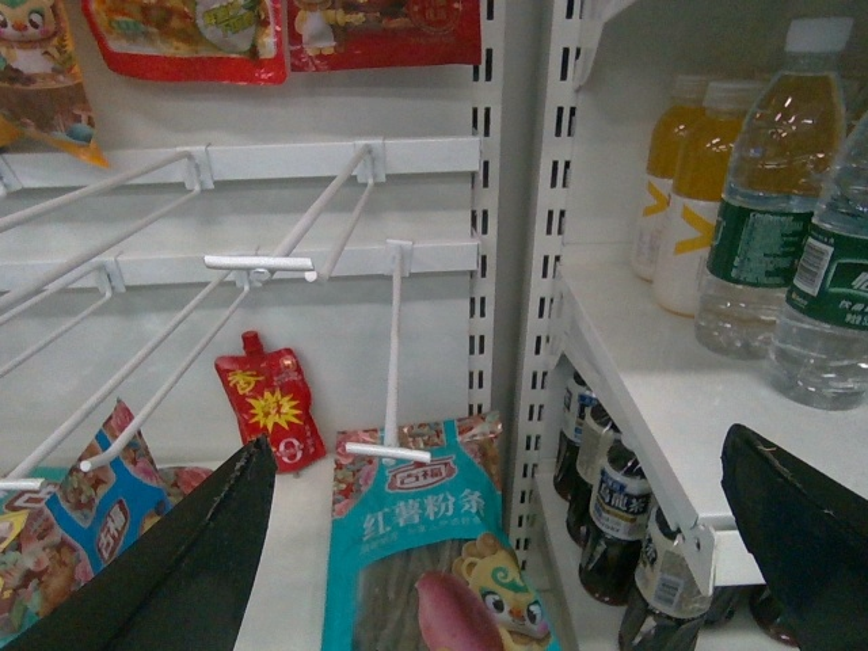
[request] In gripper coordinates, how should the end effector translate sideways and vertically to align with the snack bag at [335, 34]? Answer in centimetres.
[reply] left by 9.2 and up by 6.0
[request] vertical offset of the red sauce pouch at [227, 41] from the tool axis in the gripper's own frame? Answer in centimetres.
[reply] up by 5.6
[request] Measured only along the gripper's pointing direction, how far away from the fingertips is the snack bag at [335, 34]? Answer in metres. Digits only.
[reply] 0.397
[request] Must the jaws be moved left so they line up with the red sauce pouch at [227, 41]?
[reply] yep
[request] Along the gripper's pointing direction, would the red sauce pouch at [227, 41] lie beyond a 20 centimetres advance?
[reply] yep
